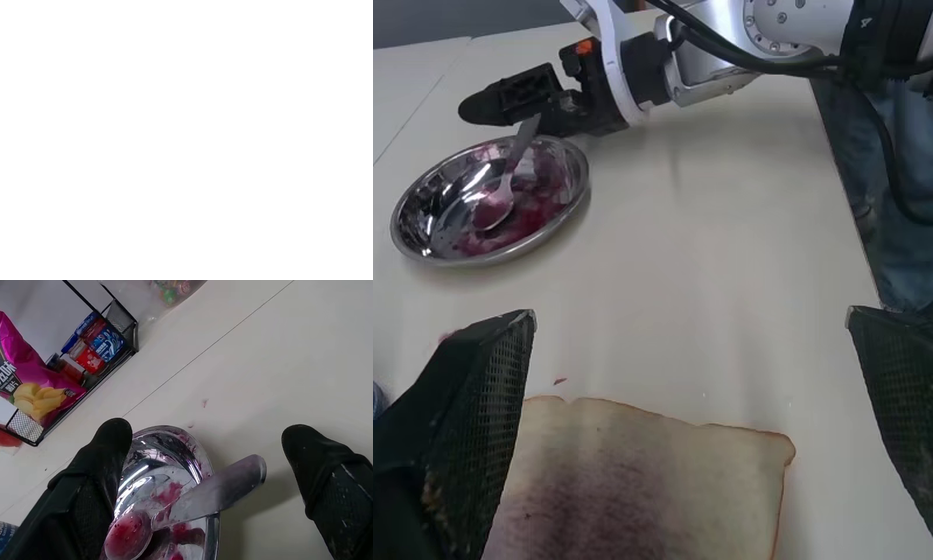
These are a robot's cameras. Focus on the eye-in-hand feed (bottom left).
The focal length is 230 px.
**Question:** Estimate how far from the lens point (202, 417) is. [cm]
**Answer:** Around 16.9 cm

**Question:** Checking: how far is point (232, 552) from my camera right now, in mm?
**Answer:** Around 96 mm

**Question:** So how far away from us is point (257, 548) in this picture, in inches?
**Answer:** Around 3.5 in

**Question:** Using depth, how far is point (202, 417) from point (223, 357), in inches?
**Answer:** Around 2.6 in

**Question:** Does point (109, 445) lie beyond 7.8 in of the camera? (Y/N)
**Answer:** N

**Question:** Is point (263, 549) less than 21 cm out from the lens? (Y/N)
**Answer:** Y

